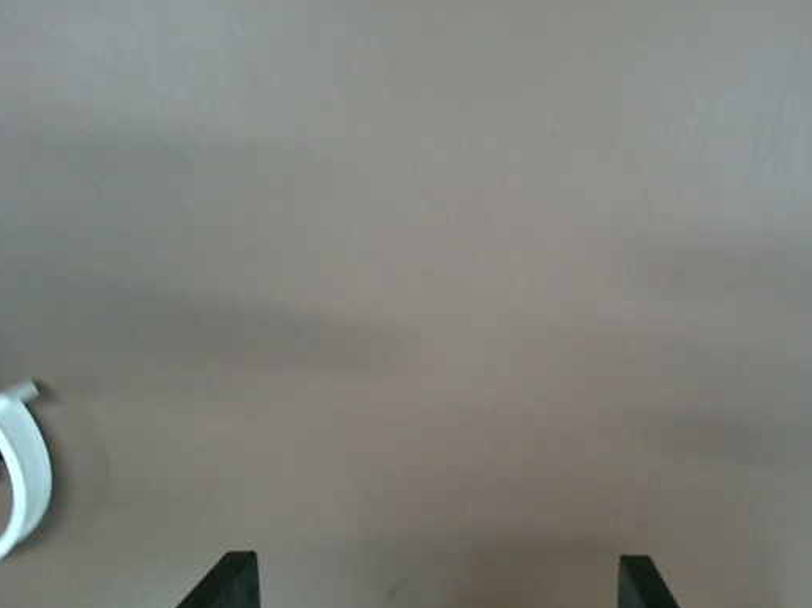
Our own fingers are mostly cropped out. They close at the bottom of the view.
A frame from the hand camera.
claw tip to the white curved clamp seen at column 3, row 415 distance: 352 mm
